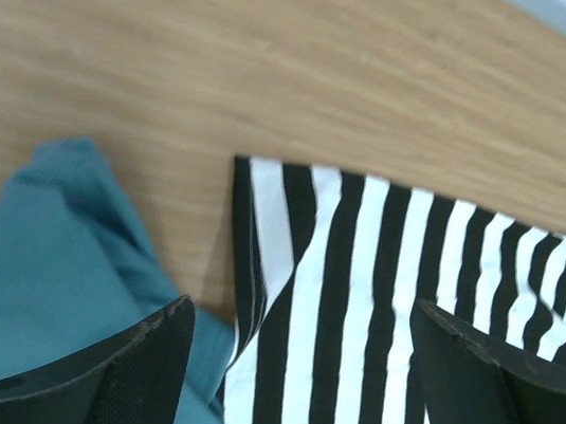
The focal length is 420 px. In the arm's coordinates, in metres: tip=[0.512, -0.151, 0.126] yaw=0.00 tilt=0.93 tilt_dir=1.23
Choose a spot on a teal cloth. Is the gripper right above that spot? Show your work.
Teal cloth: at (71, 274)
Going straight down, the gripper lands at: (235, 284)
Error right in the picture ≈ -0.081 m
Error up in the picture ≈ 0.009 m
Picture right, in the arm's axes = (cos(yaw), sin(yaw)) = (cos(0.00), sin(0.00)) = (1.000, 0.000)
Picture up, in the arm's axes = (-sin(yaw), cos(yaw)) = (0.000, 1.000)
Move = error right × picture right + error up × picture up = -0.081 × (1.000, 0.000) + 0.009 × (0.000, 1.000) = (-0.081, 0.009) m
New position = tip + move = (0.512, -0.151) + (-0.081, 0.009) = (0.431, -0.142) m
Distance to move = √((-0.081)² + 0.009²) = 0.081 m
Lined up (within 0.02 m)? 0.081 ≥ 0.02, so no
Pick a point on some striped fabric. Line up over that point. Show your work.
Striped fabric: at (339, 249)
Going straight down, the gripper lands at: (235, 284)
Error right in the picture ≈ 0.068 m
Error up in the picture ≈ 0.020 m
Picture right, in the arm's axes = (cos(yaw), sin(yaw)) = (cos(0.00), sin(0.00)) = (1.000, 0.000)
Picture up, in the arm's axes = (-sin(yaw), cos(yaw)) = (0.000, 1.000)
Move = error right × picture right + error up × picture up = 0.068 × (1.000, 0.000) + 0.020 × (0.000, 1.000) = (0.068, 0.020) m
New position = tip + move = (0.512, -0.151) + (0.068, 0.020) = (0.580, -0.131) m
Distance to move = √(0.068² + 0.020²) = 0.071 m
Lined up before the move (within 0.02 m)? 0.071 ≥ 0.02, so no
